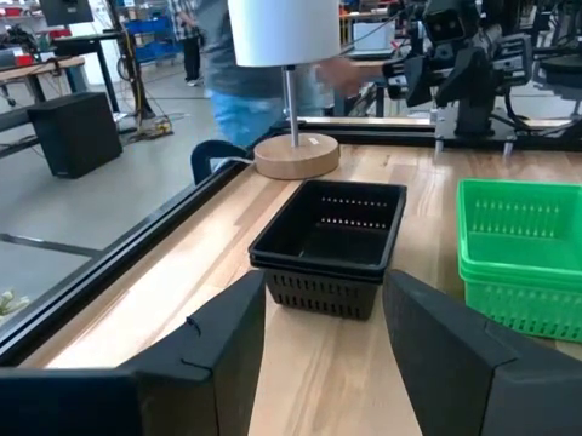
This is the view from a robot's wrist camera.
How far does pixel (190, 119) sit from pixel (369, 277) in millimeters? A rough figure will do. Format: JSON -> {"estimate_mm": 4330}
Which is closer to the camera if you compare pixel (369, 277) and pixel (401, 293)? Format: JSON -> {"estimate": "pixel (401, 293)"}
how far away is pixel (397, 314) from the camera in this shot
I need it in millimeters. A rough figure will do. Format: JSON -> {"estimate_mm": 94}
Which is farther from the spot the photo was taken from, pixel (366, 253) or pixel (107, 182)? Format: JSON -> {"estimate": "pixel (107, 182)"}
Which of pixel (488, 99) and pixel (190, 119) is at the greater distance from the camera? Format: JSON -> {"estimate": "pixel (190, 119)"}
